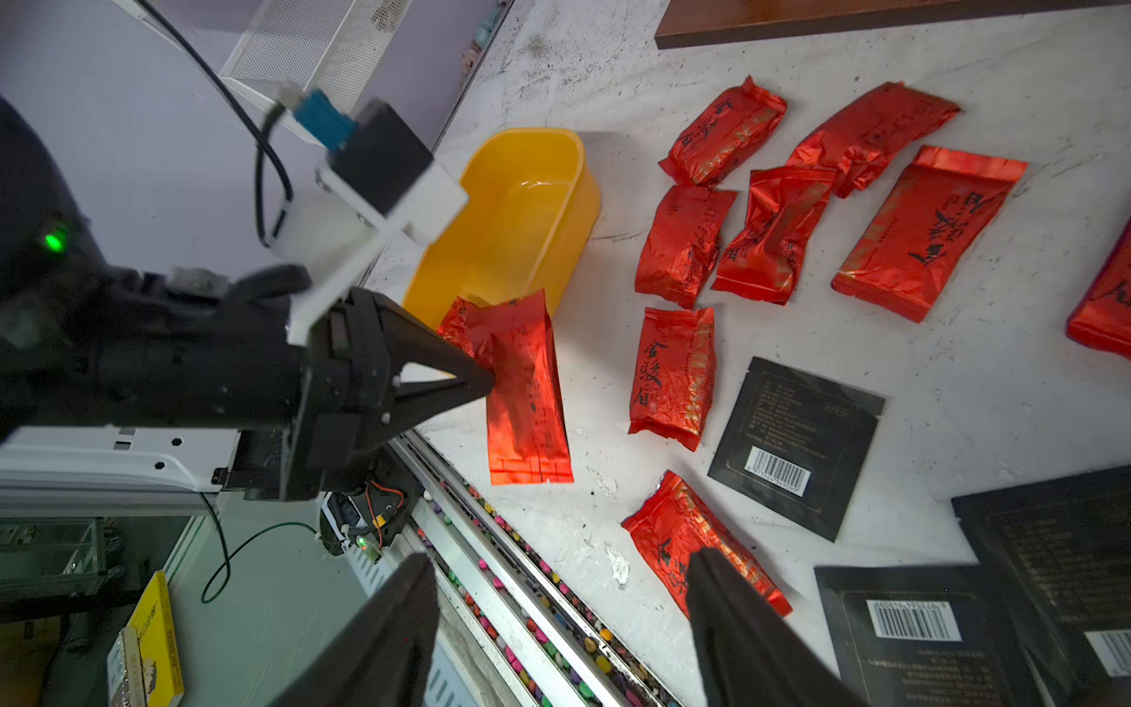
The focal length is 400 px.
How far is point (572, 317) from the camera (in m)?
0.389
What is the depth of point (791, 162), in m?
0.298
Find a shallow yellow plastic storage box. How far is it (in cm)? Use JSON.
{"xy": [508, 251], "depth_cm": 46.1}
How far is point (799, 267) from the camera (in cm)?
28.9
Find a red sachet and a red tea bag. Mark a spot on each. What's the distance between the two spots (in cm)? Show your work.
Red sachet: pixel (948, 195), depth ≈ 24.7 cm
Red tea bag: pixel (724, 136), depth ≈ 33.2 cm
Gap across the image ≈ 12.9 cm
Depth gap = 33.2 - 24.7 = 8.5 cm
Distance = √(gap across the image² + depth gap²) = √(12.9² + 8.5²) = 15.4 cm
